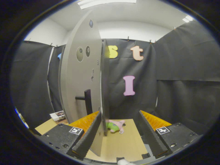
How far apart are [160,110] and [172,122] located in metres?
0.304

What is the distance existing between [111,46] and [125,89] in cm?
74.9

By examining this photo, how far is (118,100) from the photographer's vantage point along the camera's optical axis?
1.046 metres

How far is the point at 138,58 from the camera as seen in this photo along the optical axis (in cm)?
98.6

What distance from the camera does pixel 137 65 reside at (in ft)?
3.268

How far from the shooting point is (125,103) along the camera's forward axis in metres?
1.041

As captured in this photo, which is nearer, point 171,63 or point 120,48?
point 171,63

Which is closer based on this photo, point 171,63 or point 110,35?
point 171,63

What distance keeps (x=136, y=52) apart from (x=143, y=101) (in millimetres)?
858

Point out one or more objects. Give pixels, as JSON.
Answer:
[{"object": "wooden tabletop", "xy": [125, 144]}, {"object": "small printed box", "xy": [57, 115]}, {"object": "grey shoe cabinet door", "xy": [79, 75]}]

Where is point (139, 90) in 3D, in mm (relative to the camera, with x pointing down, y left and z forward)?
(125, -412, 1011)

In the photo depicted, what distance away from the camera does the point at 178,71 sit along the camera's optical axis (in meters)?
0.544

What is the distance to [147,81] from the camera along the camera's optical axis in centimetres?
99.1

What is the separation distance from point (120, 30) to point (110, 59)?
69.6 centimetres

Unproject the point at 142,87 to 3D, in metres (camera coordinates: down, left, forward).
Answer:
(0.075, -0.467, 1.005)

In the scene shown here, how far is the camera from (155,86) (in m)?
0.973

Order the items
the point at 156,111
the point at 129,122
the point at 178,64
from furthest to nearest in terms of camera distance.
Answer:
the point at 156,111
the point at 129,122
the point at 178,64

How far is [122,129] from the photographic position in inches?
24.29
